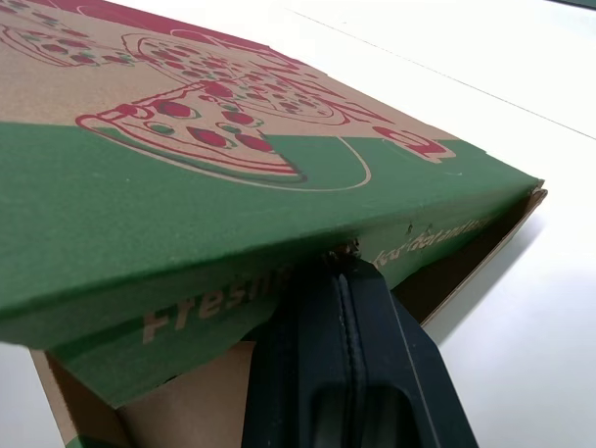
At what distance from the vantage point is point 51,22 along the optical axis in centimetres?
13.4

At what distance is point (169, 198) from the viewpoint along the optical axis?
63 millimetres

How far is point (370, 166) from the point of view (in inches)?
4.47

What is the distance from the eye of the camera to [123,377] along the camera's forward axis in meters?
0.07

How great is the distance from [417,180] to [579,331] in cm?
13.4

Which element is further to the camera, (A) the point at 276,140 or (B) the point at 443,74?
(B) the point at 443,74

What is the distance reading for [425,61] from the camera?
332mm

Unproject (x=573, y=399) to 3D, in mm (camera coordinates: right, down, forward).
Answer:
(120, 76, 162)

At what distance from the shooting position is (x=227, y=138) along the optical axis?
0.09m

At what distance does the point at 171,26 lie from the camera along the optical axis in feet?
0.67

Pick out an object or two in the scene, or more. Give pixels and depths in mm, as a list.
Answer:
- lid (182,187): 67 mm

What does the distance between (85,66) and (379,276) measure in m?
0.10

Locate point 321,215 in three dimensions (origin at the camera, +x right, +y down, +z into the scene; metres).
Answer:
(0.004, -0.002, 0.075)

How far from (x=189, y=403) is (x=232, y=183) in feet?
0.45

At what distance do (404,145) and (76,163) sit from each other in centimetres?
12.1

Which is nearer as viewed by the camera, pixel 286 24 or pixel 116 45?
pixel 116 45

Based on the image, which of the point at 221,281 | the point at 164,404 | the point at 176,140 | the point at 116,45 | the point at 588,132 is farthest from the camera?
the point at 588,132

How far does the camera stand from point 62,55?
10.9cm
